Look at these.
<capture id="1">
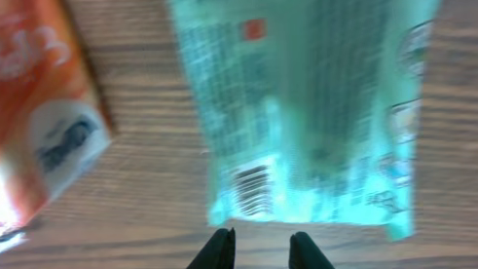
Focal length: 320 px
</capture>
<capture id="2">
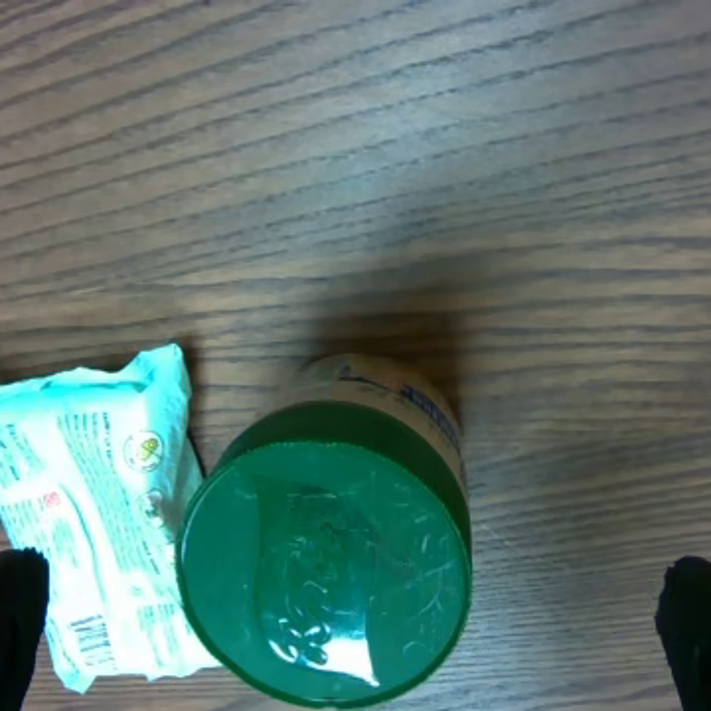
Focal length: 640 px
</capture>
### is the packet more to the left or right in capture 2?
left

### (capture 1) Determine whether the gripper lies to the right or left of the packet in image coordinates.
right

